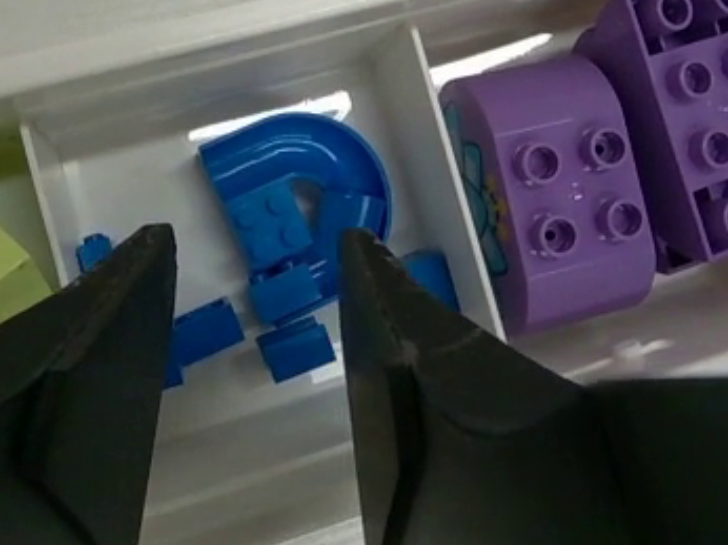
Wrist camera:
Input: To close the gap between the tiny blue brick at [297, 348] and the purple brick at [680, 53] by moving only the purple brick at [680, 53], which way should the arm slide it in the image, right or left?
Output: left
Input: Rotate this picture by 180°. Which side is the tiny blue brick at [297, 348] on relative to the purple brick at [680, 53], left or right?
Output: right
